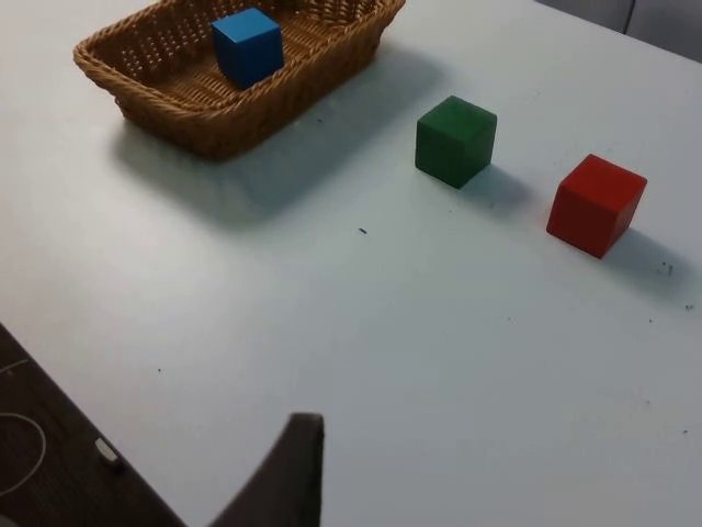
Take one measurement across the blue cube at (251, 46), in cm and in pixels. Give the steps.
True size ~ 7.0 cm
Edge pixels: (217, 59), (281, 36)
Size in pixels = sqrt((281 - 217)**2 + (59 - 36)**2) = 68 px
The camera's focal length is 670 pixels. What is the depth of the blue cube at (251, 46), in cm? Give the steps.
Distance = focal length * true size / size in pixels = 670 * 7.0 / 68 = 69.0 cm
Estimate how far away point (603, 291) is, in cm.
51.3
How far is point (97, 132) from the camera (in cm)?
65.2
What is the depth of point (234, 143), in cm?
60.9
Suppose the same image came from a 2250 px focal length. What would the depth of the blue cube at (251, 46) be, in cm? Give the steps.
Distance = focal length * true size / size in pixels = 2250 * 7.0 / 68 = 231.6 cm
